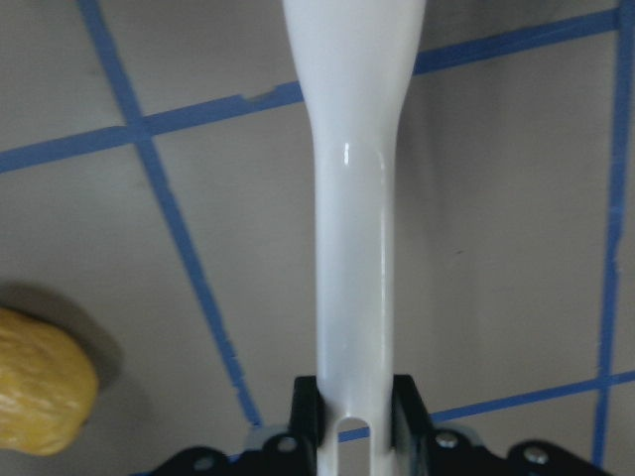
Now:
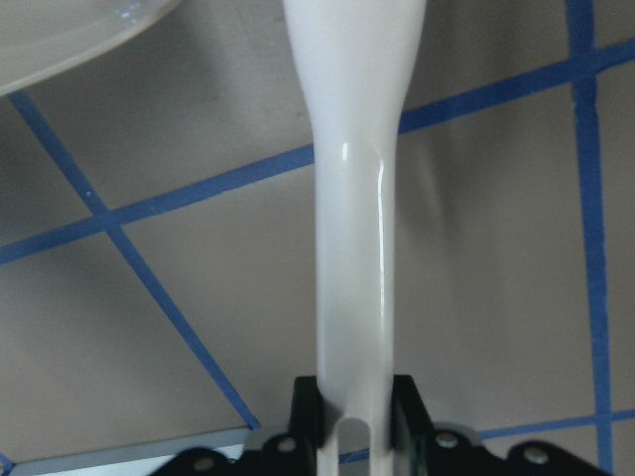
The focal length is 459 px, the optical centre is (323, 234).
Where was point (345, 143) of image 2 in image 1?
moved
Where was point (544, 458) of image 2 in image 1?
on the gripper
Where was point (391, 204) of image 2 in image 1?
moved
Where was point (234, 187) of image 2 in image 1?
out of view
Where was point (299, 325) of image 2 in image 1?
out of view
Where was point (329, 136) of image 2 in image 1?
moved
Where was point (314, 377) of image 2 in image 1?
on the gripper
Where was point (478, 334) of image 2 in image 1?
out of view
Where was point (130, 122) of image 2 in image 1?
out of view
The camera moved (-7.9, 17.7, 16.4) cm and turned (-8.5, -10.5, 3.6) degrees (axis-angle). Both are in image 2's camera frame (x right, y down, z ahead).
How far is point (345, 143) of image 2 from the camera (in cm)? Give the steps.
In image 1: it moved, so can't triangulate
Depth by eye ≈ 12.9 cm
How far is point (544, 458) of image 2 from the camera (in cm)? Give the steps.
In image 1: it moves with the camera, so can't triangulate
Depth by eye ≈ 10.3 cm
